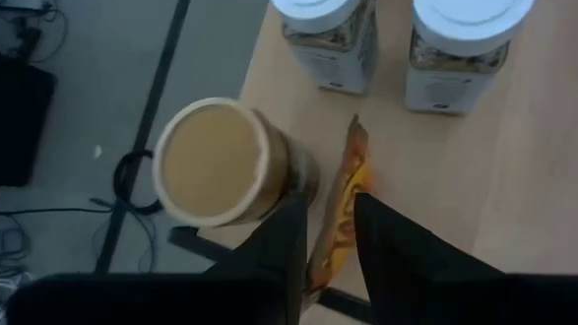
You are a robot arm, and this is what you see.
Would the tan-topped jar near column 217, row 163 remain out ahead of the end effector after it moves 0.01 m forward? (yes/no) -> yes
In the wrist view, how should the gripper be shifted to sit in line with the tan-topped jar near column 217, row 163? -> 0.047 m to the left, 0.003 m up
